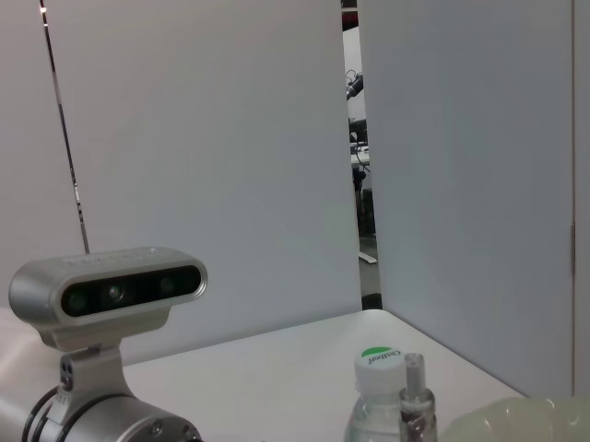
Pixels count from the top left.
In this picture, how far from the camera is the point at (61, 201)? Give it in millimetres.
Its depth is about 732 millimetres.
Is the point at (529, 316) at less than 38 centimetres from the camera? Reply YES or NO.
NO
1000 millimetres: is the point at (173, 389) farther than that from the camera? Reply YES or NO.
NO
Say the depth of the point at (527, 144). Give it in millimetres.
About 547 millimetres from the camera.
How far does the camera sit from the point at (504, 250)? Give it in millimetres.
Looks like 607 millimetres.
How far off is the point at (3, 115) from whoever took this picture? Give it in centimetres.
Roughly 68.9 centimetres from the viewpoint.
